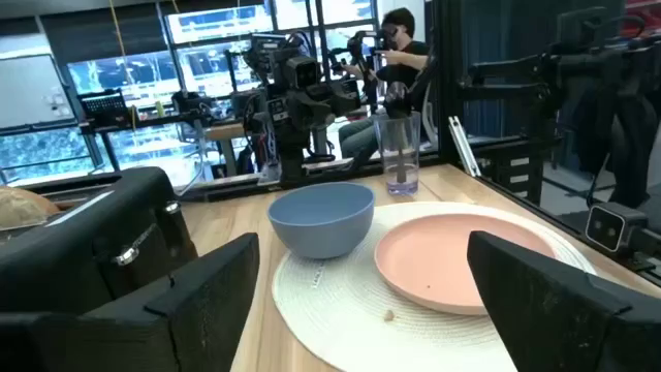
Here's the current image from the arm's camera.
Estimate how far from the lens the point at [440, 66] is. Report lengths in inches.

29.1 in or so.

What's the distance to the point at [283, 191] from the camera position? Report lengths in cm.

Somewhere near 74.4 cm.

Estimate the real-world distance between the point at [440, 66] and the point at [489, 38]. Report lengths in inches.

That's roughly 117.1 in.

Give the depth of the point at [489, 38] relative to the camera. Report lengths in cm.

The depth is 317.2 cm.

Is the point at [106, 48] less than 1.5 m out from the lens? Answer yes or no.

no

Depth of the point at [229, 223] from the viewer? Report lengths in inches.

24.2 in or so.

